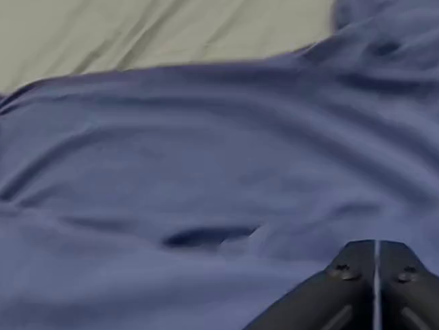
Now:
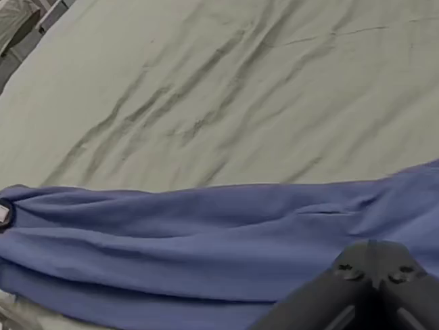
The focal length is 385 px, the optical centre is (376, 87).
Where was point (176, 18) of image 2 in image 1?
[72, 3]
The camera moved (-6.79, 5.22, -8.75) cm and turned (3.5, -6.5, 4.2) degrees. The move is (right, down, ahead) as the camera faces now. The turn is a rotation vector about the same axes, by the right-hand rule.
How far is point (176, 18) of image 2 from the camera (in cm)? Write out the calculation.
In image 1: (72, 3)
Lens distortion: too large to triangulate
Estimated depth ≈ 60.2 cm
